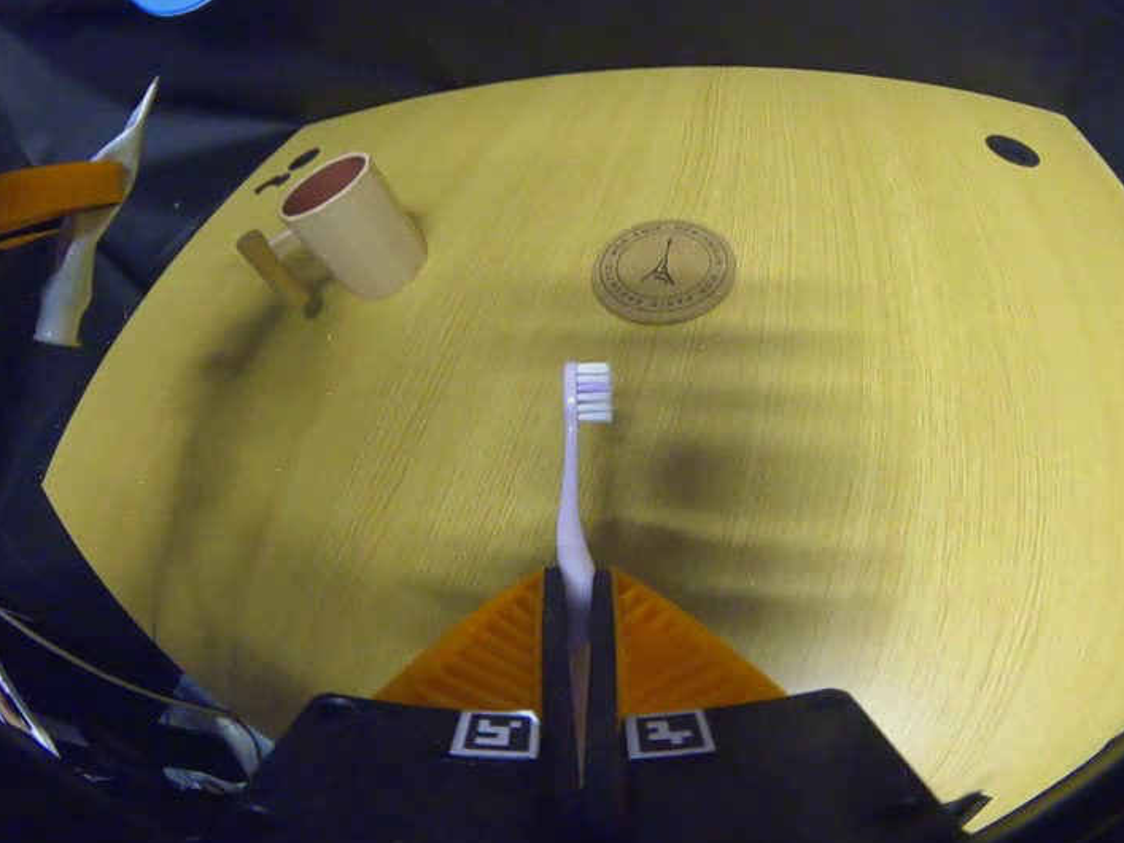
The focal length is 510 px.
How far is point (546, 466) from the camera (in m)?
0.264
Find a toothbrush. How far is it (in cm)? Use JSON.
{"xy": [571, 532], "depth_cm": 14.9}
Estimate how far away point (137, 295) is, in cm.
83.9
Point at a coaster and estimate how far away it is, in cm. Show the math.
Pixel: (663, 271)
Edge pixels: (595, 272), (735, 272)
Span in the image = 735 - 595 = 140 px
Actual span ~ 9.2 cm
Depth = focal length * actual span / span in the image = 510 * 9.2 / 140 = 33.5 cm
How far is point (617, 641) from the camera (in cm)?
10.0
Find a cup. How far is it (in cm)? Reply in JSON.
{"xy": [352, 225], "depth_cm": 32.7}
